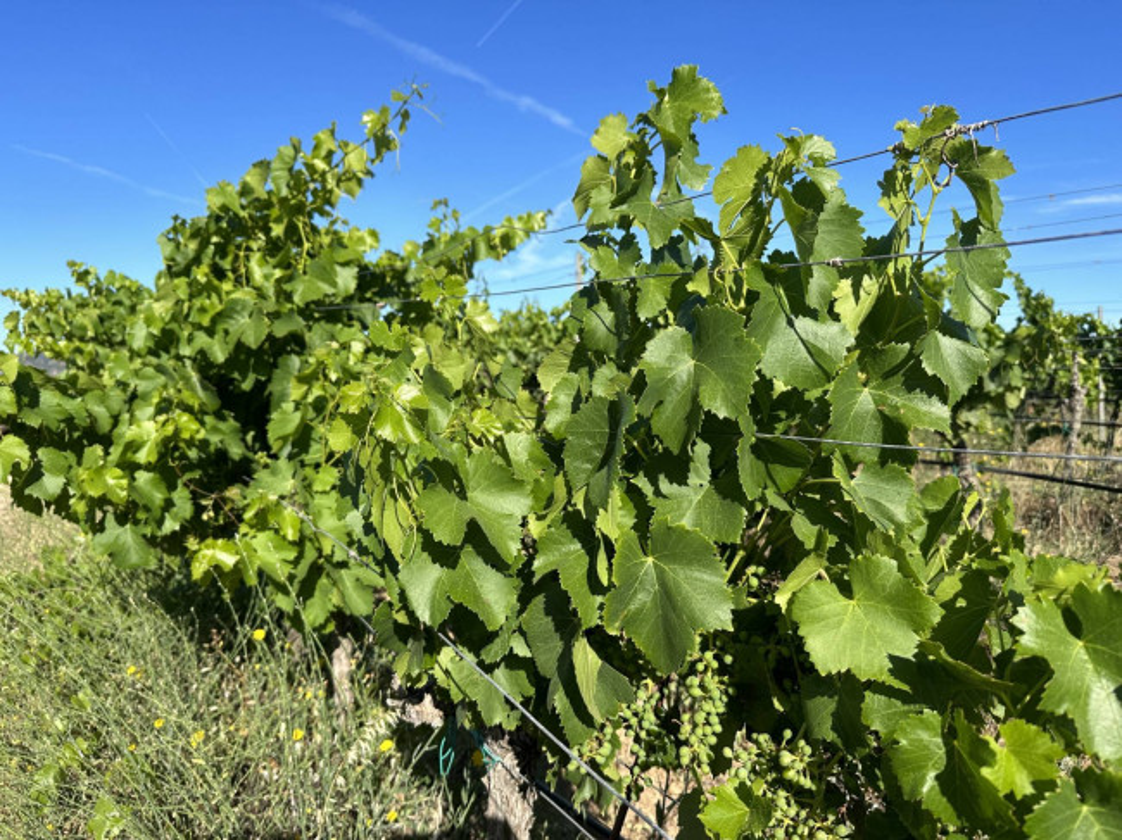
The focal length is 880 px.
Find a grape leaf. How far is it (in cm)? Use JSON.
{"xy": [572, 668], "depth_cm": 75.2}
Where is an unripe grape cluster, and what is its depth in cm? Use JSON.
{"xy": [667, 721], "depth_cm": 80.3}
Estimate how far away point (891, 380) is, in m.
0.646
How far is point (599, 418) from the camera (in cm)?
68.4
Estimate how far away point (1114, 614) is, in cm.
49.7
